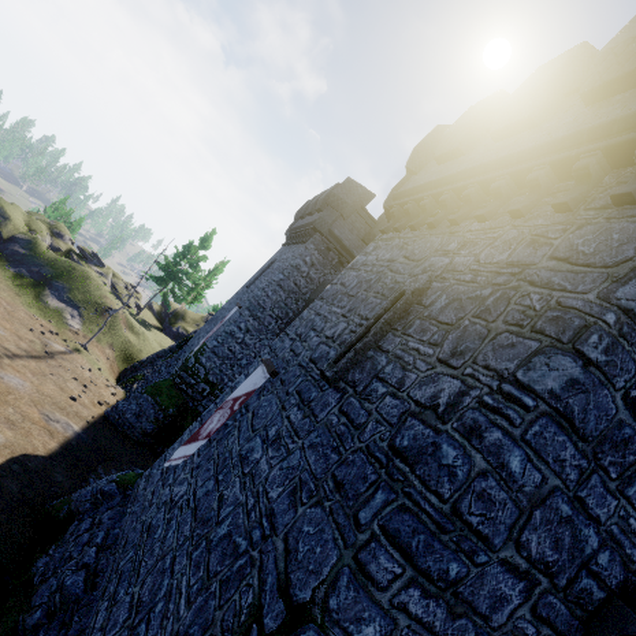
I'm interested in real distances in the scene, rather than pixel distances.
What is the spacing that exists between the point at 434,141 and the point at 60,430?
56.9 feet

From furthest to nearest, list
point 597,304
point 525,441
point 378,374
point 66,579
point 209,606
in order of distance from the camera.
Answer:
point 66,579, point 378,374, point 209,606, point 597,304, point 525,441

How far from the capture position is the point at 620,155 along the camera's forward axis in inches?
234

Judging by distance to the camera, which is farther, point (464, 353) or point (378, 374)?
point (378, 374)

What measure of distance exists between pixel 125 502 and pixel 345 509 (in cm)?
947

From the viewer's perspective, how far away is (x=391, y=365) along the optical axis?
6685 millimetres

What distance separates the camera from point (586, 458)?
14.5ft

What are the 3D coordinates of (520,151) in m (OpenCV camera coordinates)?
(3.69, -3.01, 8.03)

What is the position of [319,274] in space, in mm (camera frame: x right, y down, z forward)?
(117, -2300, 23898)

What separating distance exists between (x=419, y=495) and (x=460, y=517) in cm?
44

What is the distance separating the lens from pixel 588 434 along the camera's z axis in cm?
439

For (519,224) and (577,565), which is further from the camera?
(519,224)

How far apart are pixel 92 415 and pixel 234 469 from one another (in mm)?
15082

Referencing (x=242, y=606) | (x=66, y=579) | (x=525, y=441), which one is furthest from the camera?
(x=66, y=579)

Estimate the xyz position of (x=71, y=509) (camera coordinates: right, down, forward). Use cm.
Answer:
(-704, 552, 1248)

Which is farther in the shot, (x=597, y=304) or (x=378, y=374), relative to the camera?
(x=378, y=374)

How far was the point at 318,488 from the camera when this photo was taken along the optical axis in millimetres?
5647

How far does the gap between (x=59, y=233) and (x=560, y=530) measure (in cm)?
4966

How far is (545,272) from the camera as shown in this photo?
5.55m

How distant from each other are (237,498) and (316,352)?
3.63 meters

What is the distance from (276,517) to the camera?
5.86m

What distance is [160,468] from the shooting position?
39.5ft

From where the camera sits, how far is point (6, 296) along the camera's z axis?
2675 centimetres
